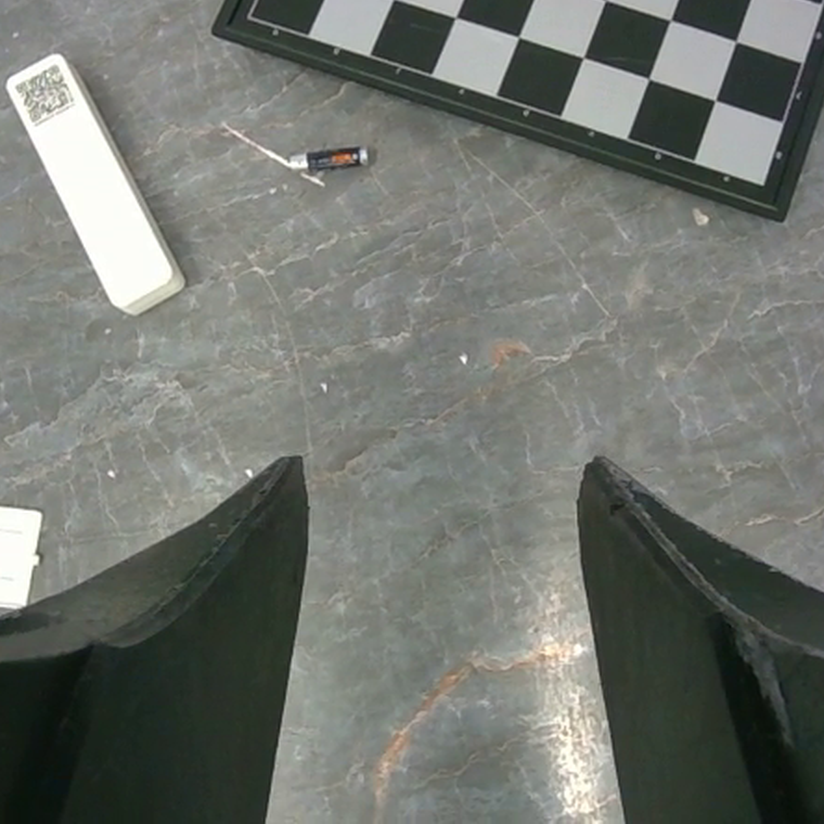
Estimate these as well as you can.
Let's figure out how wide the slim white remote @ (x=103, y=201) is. Around 3.7 centimeters, I'd say.
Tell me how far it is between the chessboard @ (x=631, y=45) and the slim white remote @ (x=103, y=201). Close to 28.6 centimeters.
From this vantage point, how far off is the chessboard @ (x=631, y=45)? Depth: 41.5 centimeters.
